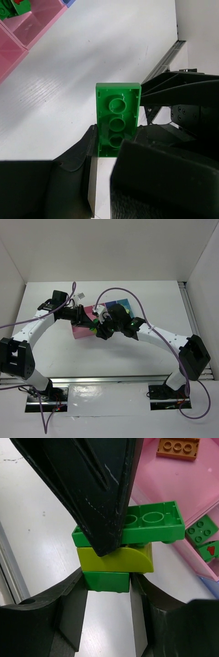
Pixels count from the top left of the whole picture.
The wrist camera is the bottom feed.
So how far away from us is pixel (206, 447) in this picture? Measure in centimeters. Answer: roughly 28.5 cm
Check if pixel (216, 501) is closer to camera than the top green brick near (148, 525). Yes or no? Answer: no
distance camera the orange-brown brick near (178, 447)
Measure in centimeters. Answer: roughly 28.5 cm
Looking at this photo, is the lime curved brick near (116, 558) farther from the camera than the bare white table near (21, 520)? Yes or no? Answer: no
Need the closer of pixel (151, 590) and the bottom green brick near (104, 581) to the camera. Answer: pixel (151, 590)
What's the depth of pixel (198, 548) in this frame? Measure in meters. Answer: roughly 0.254 m
